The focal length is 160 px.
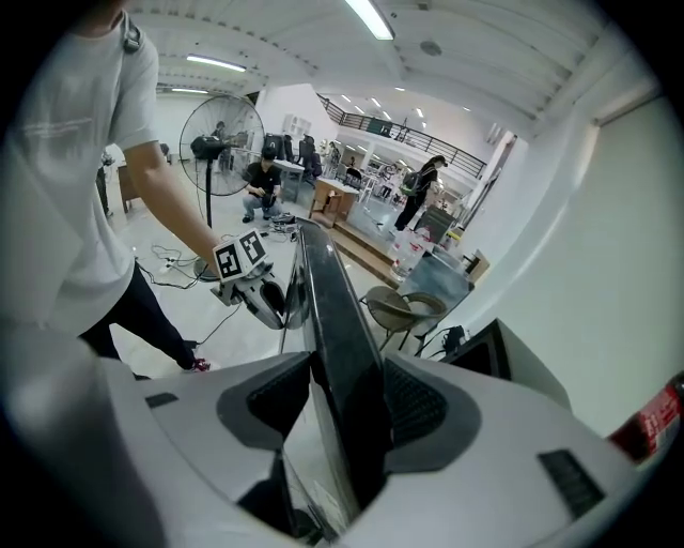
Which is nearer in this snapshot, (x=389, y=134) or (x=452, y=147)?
(x=452, y=147)

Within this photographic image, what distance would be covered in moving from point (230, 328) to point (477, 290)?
6.396ft

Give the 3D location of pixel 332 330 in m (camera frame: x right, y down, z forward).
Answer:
(-0.010, 0.040, 0.115)

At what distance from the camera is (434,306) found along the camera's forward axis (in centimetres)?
111.7

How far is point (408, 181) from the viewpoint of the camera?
252.1 cm

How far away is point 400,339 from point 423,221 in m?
2.02

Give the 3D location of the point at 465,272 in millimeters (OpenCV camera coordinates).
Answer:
(1130, -28, 1331)

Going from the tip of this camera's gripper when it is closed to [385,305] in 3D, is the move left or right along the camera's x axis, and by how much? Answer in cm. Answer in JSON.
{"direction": "right", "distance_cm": 23.5}

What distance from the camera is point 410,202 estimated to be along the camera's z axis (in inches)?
104.47

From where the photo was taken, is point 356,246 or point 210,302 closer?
point 210,302

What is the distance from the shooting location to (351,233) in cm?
260.6

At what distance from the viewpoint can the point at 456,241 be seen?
9.563 ft

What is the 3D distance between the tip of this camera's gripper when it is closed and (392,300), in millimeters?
1302

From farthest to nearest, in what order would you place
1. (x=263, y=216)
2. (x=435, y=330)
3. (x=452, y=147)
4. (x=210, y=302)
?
(x=452, y=147) → (x=263, y=216) → (x=435, y=330) → (x=210, y=302)

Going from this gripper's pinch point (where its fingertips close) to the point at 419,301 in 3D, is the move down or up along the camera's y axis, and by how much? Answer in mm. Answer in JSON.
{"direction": "down", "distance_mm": 165}

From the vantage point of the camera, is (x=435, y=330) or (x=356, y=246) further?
(x=356, y=246)

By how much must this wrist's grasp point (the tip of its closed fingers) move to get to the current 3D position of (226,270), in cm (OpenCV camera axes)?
(-20.3, -6.2, 13.6)

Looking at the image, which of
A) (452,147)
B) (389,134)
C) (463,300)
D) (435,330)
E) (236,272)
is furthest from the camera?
(389,134)

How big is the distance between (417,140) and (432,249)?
21.035 ft

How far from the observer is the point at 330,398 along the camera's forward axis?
8.8 cm

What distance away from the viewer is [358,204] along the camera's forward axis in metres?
3.88

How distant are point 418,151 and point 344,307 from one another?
7187mm

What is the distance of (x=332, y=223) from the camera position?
2.69 meters

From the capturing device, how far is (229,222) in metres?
2.02

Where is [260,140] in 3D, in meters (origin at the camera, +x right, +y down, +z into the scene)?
(-2.321, -3.621, 3.282)

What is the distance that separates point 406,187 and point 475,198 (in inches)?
155.01

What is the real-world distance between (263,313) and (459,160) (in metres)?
7.43
